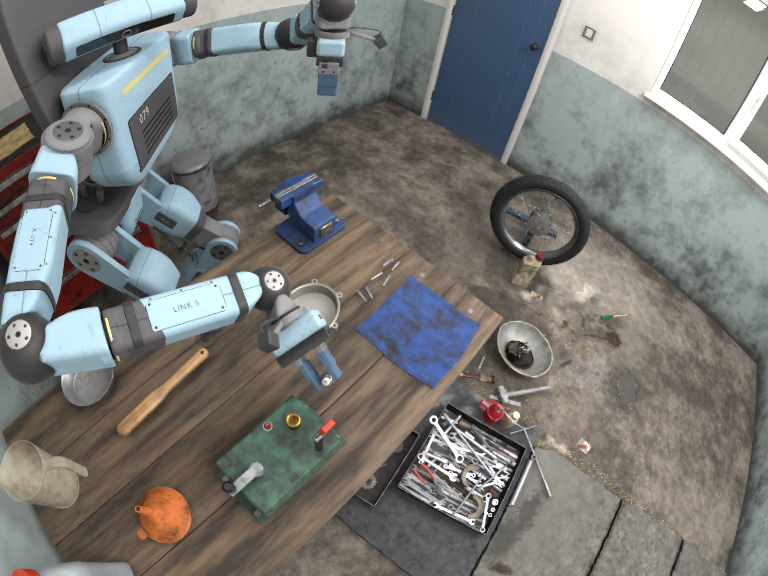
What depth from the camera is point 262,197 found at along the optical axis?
2.293 metres

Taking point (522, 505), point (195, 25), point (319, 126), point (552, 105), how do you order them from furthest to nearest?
point (319, 126) > point (552, 105) > point (195, 25) > point (522, 505)

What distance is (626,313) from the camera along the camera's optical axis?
217.5 centimetres

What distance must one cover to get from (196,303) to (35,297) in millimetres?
252

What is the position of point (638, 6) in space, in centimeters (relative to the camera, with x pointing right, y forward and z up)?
(157.8, 154.6, 174.5)

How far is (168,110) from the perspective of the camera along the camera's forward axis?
0.861 m

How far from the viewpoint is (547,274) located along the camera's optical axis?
225.9 cm

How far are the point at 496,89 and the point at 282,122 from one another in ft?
5.408

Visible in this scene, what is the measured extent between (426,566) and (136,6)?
1.937 meters

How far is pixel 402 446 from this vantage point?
148.7 cm

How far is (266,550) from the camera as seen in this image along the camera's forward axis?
0.567 m

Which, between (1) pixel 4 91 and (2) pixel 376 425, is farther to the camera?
(1) pixel 4 91

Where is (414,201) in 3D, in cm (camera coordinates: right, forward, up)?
(20.0, 246.9, 56.8)

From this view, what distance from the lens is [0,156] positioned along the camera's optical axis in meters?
0.895

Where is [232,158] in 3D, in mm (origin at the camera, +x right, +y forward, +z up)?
(-1046, 2406, 894)

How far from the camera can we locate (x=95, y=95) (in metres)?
0.551

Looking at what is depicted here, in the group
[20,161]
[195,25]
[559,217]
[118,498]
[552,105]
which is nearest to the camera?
[118,498]

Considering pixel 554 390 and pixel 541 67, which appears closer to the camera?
pixel 554 390

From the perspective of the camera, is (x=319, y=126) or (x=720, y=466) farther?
(x=319, y=126)

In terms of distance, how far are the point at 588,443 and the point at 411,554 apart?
101.9 centimetres

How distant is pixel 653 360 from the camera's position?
1.977 m

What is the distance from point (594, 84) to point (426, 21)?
143.5 cm

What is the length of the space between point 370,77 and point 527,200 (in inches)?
65.96
